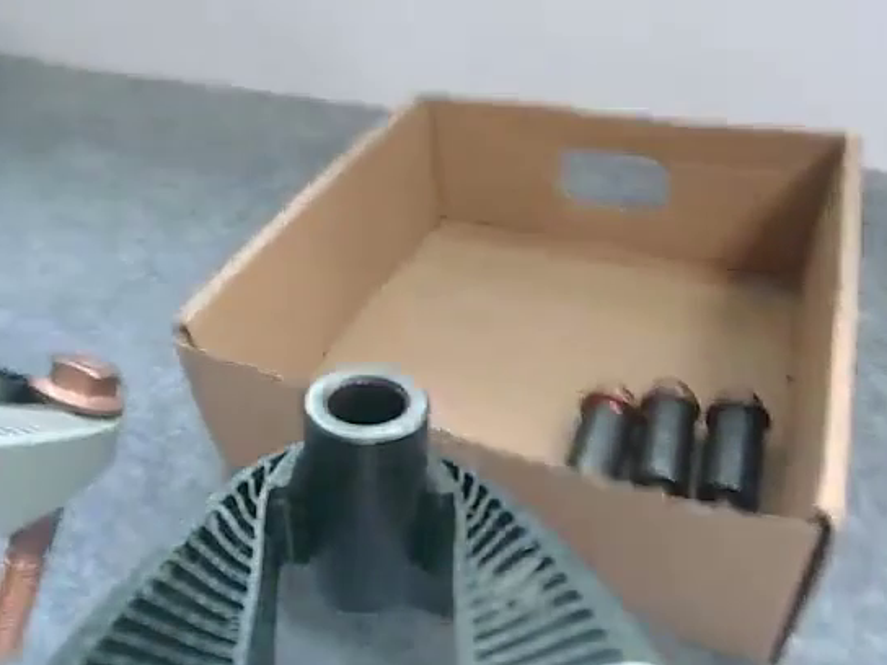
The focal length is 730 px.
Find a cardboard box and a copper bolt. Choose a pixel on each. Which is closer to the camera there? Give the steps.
Cardboard box: at (437, 255), depth ≈ 37.3 cm
Copper bolt: at (0, 638), depth ≈ 16.5 cm
Depths: 16.5 < 37.3
Closer: copper bolt
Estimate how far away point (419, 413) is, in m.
0.109
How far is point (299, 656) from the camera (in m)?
0.219
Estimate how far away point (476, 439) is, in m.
0.279
